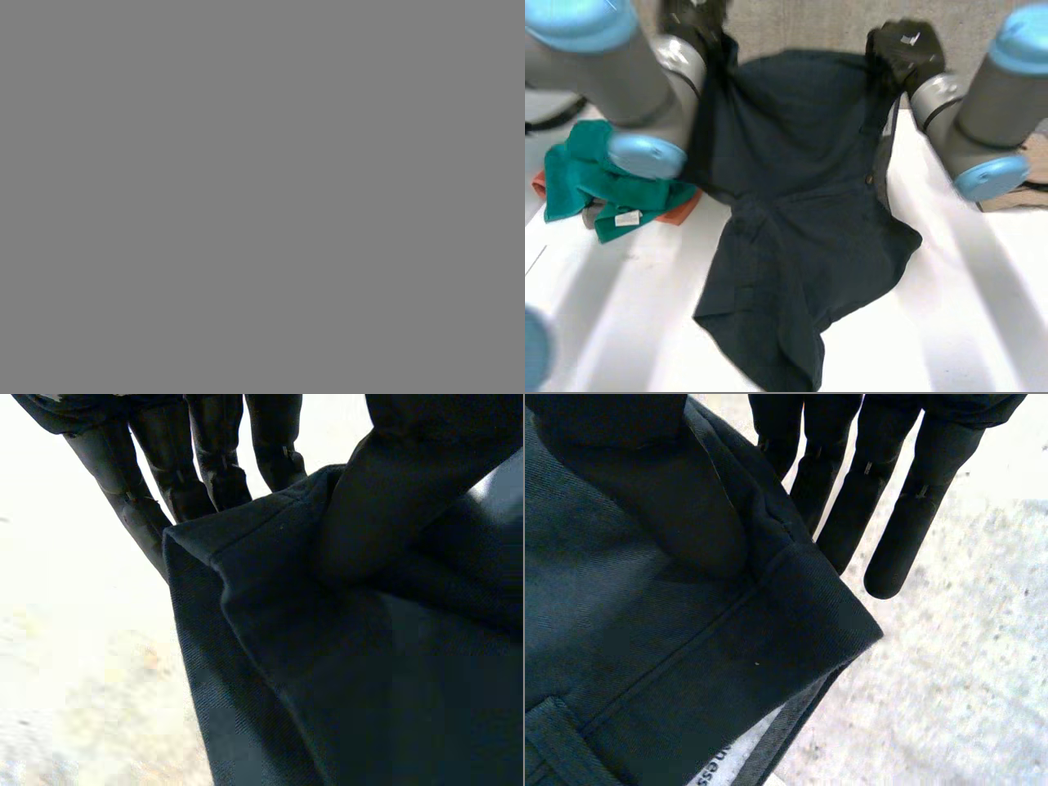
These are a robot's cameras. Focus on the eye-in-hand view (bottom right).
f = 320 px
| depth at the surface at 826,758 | 52.1 centimeters |
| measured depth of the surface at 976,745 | 45.4 centimeters |
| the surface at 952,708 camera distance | 46.7 centimeters |
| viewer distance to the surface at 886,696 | 49.9 centimeters |
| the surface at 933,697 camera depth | 47.7 centimeters |
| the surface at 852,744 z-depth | 50.9 centimeters |
